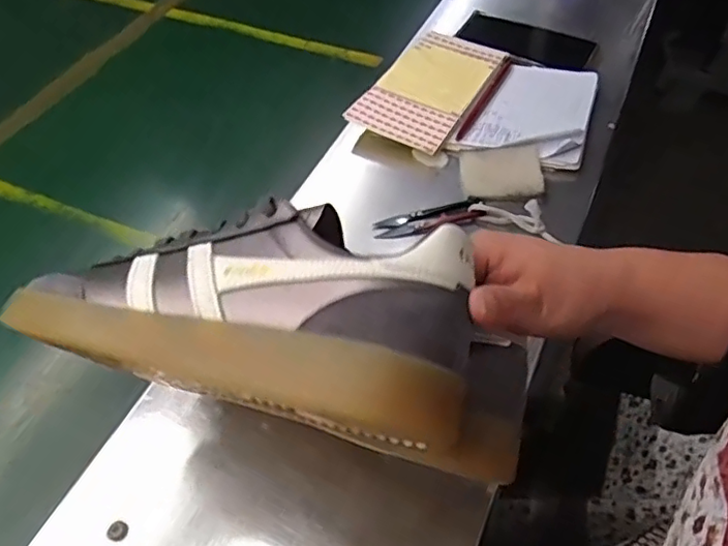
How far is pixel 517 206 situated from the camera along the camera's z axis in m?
0.545

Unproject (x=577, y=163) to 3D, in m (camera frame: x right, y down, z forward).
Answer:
(0.207, -0.106, 0.569)

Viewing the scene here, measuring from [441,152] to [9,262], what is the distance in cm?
46.7

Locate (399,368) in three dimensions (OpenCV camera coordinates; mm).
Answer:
(15, 38, 252)

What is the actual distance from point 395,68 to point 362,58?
13.4 cm

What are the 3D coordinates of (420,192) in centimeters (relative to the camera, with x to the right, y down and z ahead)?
(5.6, -7.9, 59.1)

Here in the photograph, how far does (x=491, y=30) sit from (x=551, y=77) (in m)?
0.130

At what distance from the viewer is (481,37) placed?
750 millimetres

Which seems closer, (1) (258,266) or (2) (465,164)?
(1) (258,266)

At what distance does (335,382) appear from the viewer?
0.252m

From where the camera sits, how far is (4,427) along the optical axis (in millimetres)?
516

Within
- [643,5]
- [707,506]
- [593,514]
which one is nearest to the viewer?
[707,506]

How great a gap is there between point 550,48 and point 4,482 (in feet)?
2.278

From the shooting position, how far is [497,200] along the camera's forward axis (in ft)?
1.854

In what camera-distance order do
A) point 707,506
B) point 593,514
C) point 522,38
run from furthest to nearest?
point 522,38 > point 593,514 > point 707,506

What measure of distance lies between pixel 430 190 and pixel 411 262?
0.333 metres

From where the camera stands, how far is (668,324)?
0.319 meters

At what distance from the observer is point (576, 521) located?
0.558 metres

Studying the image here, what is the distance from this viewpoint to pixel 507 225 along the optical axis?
1.783 feet

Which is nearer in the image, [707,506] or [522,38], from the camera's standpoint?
[707,506]

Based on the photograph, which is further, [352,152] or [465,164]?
[352,152]

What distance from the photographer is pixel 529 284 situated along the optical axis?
303mm

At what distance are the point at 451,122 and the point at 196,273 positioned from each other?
1.283ft
